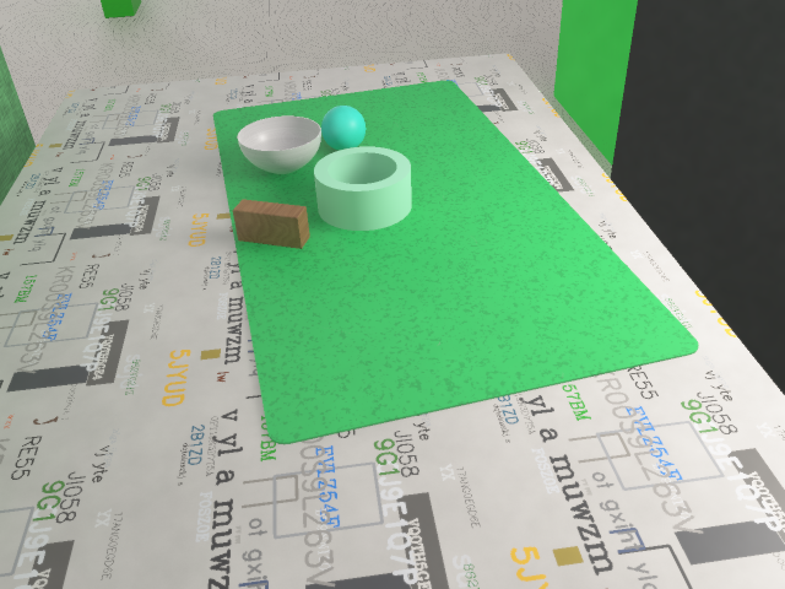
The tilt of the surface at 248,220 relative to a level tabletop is 90 deg.
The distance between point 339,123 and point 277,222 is 21.5 cm.
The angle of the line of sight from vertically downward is 53 deg.
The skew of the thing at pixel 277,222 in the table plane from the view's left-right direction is 16 deg.
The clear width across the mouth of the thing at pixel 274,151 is 9.9 cm.
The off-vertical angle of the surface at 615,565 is 90 deg.
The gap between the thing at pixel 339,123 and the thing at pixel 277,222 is 18.4 cm.
